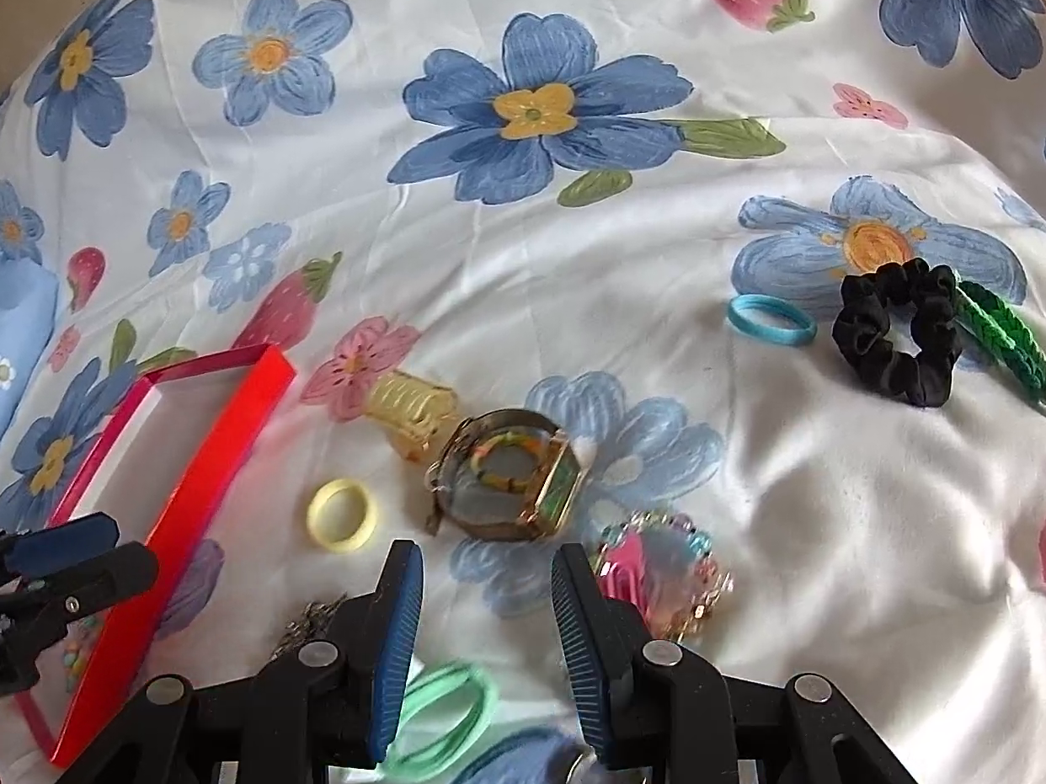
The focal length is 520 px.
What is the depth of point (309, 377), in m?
0.316
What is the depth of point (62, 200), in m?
0.521
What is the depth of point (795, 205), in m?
0.251
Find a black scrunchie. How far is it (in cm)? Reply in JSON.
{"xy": [896, 374], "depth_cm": 14.9}
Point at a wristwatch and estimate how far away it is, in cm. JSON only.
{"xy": [545, 492], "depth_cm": 18.7}
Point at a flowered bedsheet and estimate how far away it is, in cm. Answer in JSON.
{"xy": [489, 130], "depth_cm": 43.0}
